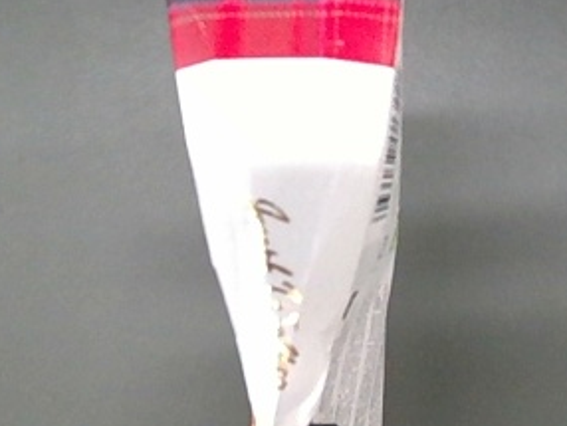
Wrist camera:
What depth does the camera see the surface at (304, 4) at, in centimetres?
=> 14 centimetres
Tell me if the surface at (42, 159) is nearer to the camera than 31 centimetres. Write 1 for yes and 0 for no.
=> 0
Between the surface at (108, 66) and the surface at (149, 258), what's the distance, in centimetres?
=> 10 centimetres
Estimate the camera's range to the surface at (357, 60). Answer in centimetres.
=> 14 centimetres
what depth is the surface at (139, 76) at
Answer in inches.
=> 15 inches
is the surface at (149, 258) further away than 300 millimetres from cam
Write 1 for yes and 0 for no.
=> 1
